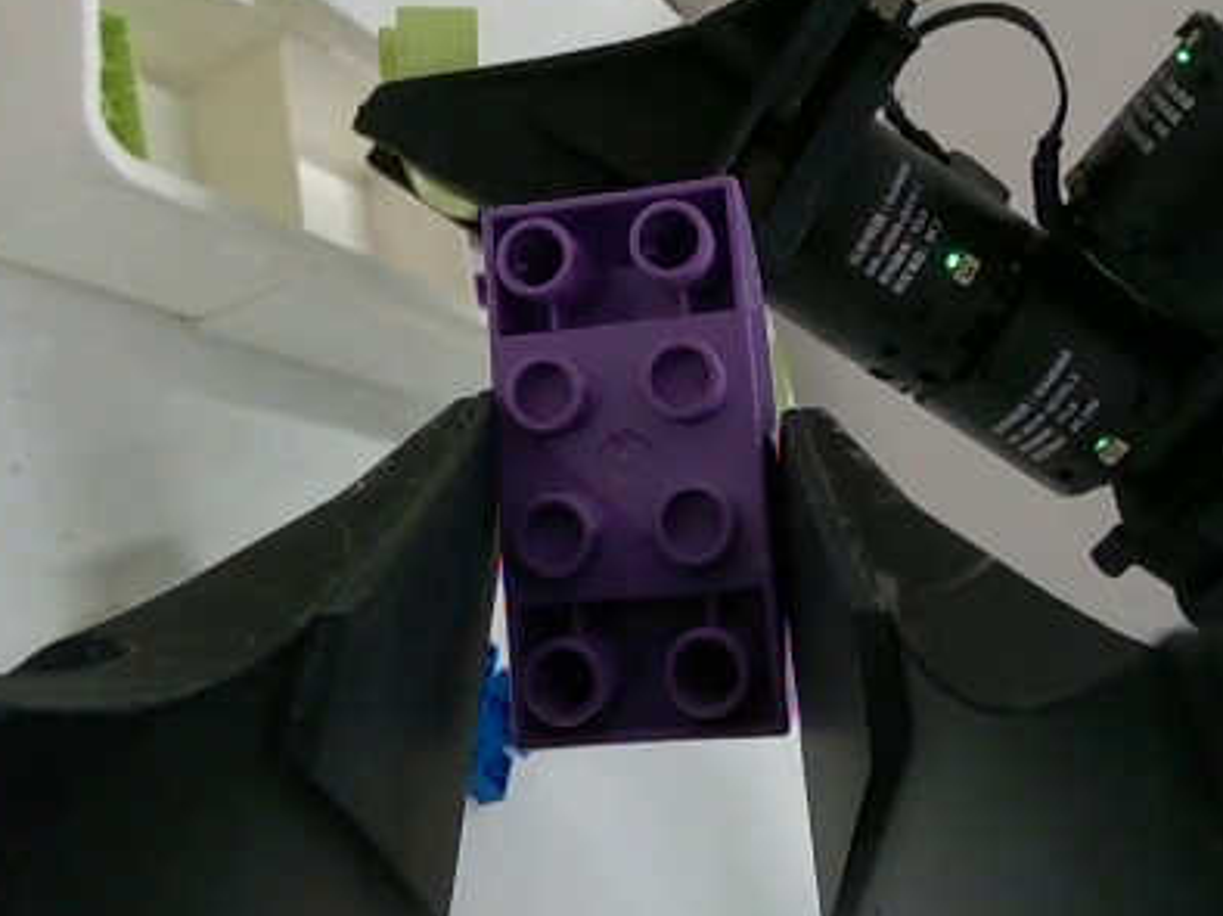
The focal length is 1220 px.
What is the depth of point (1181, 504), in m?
0.300
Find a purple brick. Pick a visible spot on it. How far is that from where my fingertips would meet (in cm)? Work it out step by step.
Where the fingertips would meet: at (659, 429), depth ≈ 14.9 cm
Purple brick: at (628, 293), depth ≈ 14.9 cm
Ahead = object depth − fingertip depth = 14.9 − 14.9 = 0.0 cm
Right of the fingertips ≈ -0.4 cm
Down from the fingertips ≈ -1.7 cm
Distance = √(ahead² + right² + down²) = √(0.0² + (-0.4)² + (-1.7)²) = 1.7 cm
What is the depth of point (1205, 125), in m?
0.267
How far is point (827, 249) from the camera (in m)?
0.292
